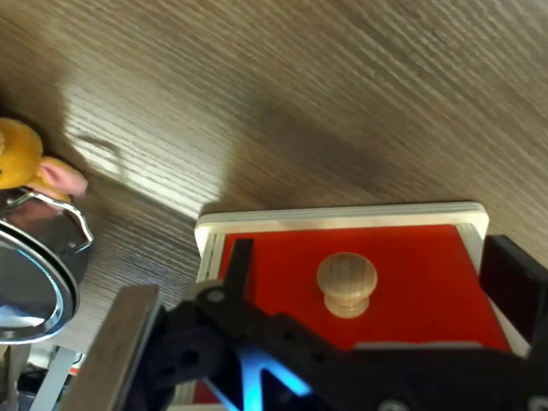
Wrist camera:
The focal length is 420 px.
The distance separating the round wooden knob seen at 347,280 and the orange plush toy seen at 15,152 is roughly 14.7 cm.
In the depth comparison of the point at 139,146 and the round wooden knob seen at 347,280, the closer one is the round wooden knob seen at 347,280.
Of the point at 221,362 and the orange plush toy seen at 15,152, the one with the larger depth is the orange plush toy seen at 15,152.
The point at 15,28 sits 17.4 cm from the camera.
